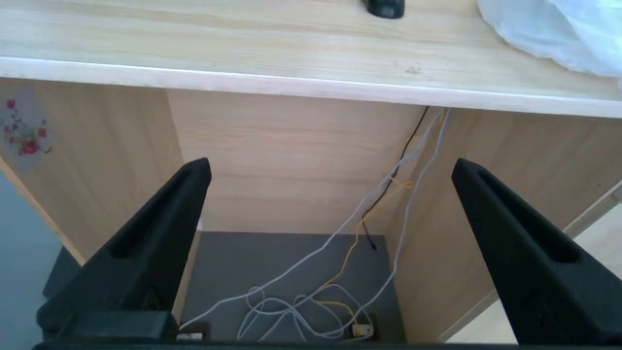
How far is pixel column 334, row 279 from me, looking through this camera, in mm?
1163 mm

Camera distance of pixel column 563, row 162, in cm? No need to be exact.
52 cm

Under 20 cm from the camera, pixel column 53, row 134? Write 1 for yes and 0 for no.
0

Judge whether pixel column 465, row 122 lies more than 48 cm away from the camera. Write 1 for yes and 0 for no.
1

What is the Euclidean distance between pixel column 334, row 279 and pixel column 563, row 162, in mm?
817 mm

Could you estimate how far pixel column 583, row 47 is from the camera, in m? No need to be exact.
0.32 m

